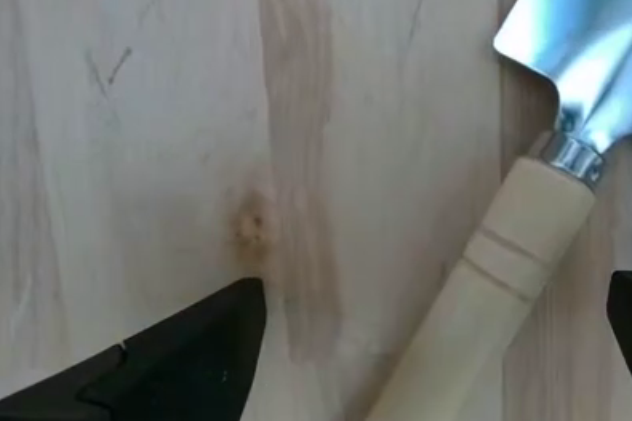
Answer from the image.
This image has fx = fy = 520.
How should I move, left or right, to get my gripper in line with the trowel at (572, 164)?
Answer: right
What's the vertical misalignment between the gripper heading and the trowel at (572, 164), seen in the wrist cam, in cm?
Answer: up 2.9
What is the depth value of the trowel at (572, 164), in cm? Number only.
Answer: 9.8
